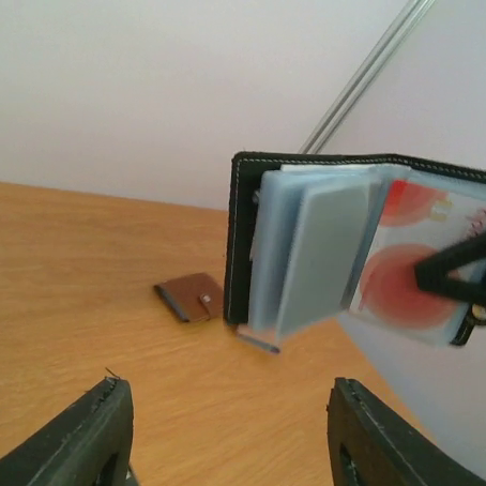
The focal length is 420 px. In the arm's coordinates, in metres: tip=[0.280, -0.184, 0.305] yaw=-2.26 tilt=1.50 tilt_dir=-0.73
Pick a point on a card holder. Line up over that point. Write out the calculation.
Card holder: at (251, 165)
Spot straight below the gripper: below the picture
Gap right in the picture ≈ 0.002 m
Gap up in the picture ≈ 0.135 m
Picture right, in the arm's axes = (cos(yaw), sin(yaw)) = (cos(-2.26), sin(-2.26)) = (-0.636, -0.772)
Picture up, in the arm's axes = (-sin(yaw), cos(yaw)) = (0.772, -0.636)
Move = gap right × picture right + gap up × picture up = 0.002 × (-0.636, -0.772) + 0.135 × (0.772, -0.636) = (0.103, -0.087) m
New position = tip + move = (0.280, -0.184) + (0.103, -0.087) = (0.383, -0.271) m
Distance to move = √(0.103² + (-0.087)²) = 0.135 m
Already lined up (within 0.02 m)? 0.135 ≥ 0.02, so no
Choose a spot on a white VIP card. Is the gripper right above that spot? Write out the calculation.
White VIP card: at (425, 219)
Spot straight below the gripper: below the picture
Gap right in the picture ≈ 0.098 m
Gap up in the picture ≈ 0.136 m
Picture right, in the arm's axes = (cos(yaw), sin(yaw)) = (cos(-2.26), sin(-2.26)) = (-0.636, -0.772)
Picture up, in the arm's axes = (-sin(yaw), cos(yaw)) = (0.772, -0.636)
Move = gap right × picture right + gap up × picture up = 0.098 × (-0.636, -0.772) + 0.136 × (0.772, -0.636) = (0.043, -0.162) m
New position = tip + move = (0.280, -0.184) + (0.043, -0.162) = (0.323, -0.346) m
Distance to move = √(0.043² + (-0.162)²) = 0.168 m
Lined up (within 0.02 m)? 0.168 ≥ 0.02, so no
